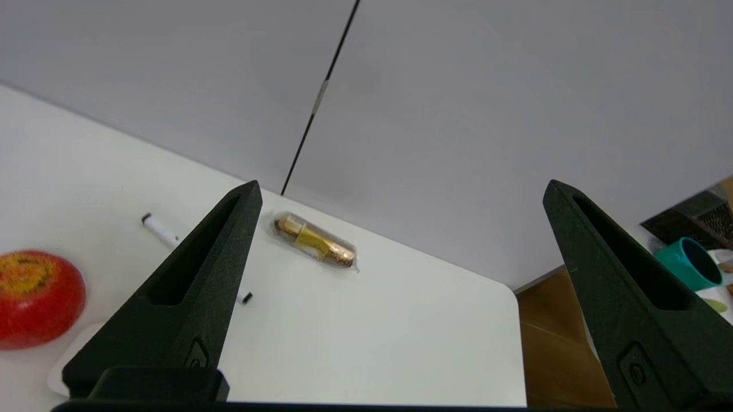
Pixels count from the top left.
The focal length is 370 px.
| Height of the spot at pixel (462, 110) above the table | 25 cm. |
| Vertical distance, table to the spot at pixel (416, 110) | 23 cm. |
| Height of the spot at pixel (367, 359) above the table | 0 cm. |
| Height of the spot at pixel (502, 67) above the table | 31 cm. |
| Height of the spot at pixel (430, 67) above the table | 28 cm. |
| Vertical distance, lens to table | 44 cm. |
